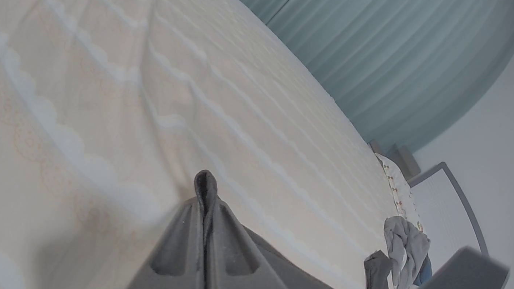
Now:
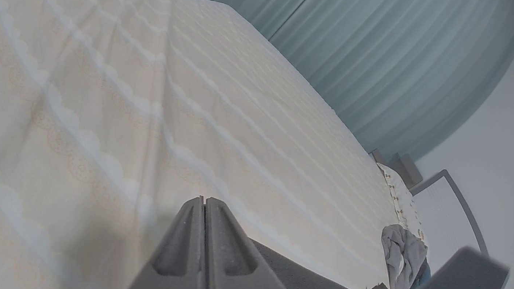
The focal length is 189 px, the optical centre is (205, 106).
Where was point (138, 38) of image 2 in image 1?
[120, 5]
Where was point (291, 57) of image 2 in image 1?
[289, 43]
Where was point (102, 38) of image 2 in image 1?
[77, 2]
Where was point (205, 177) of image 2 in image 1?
[191, 158]
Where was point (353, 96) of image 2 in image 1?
[351, 83]
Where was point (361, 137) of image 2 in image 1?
[358, 126]
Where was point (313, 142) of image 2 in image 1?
[313, 126]
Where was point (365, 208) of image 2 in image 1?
[367, 198]
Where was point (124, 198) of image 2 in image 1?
[82, 181]
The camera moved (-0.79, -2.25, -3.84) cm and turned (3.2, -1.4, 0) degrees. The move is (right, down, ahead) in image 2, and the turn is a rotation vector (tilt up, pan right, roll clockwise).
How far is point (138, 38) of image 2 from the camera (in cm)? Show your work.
Same point in image 1: (120, 5)
Lens distortion: too large to triangulate
Depth: about 28.7 cm
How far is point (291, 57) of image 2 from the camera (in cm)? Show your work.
Same point in image 1: (289, 43)
Lens distortion: too large to triangulate
Depth: about 130.5 cm
